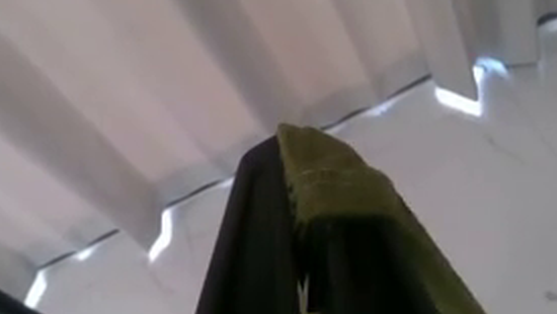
Question: Taking the spot at (142,77) as the reference, how far behind it is the spot at (110,270) in depth, in meters? Round it.
Answer: 0.3 m

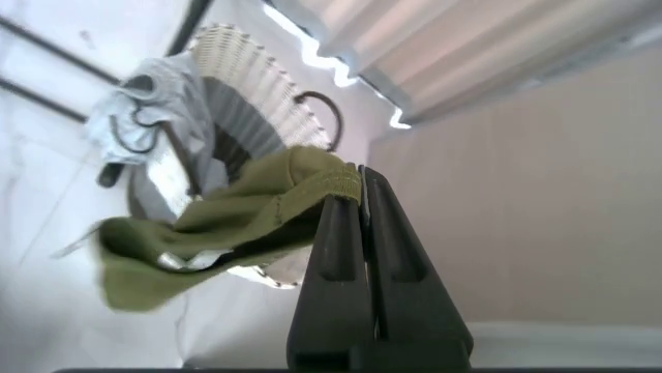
Question: Taking the spot at (630,239) as the reference, how far behind it is the spot at (590,34) in depth, in meters? Round it.
Answer: 0.5 m

